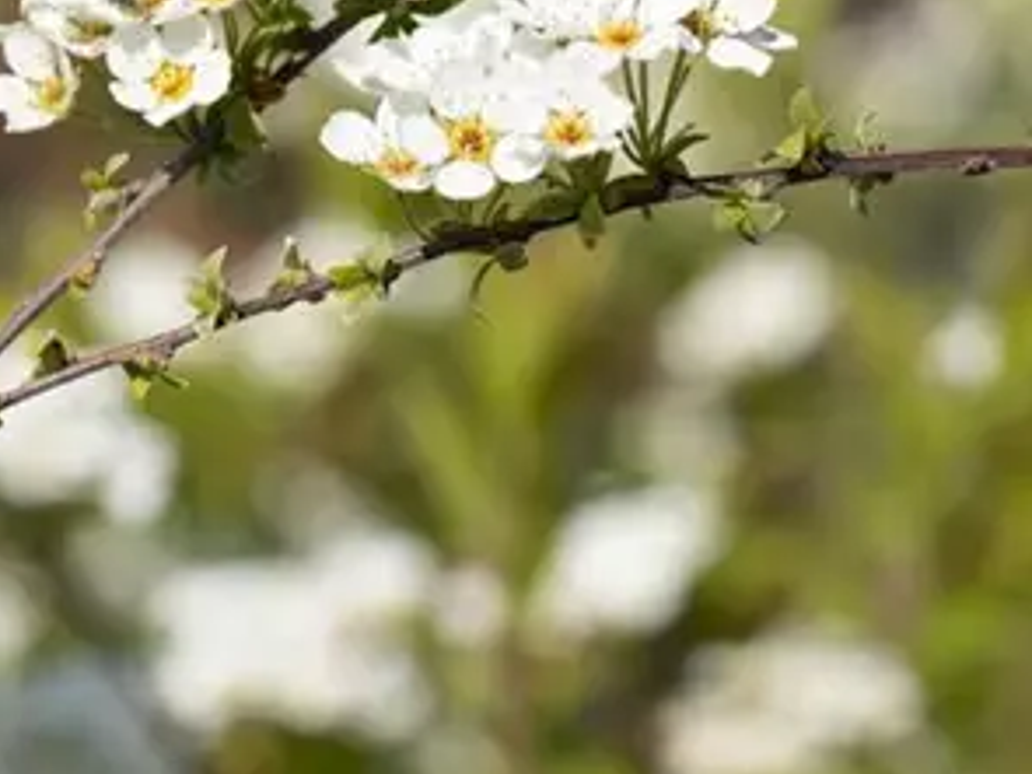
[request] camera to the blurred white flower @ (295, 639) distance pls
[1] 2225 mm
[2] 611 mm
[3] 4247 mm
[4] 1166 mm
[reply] 2
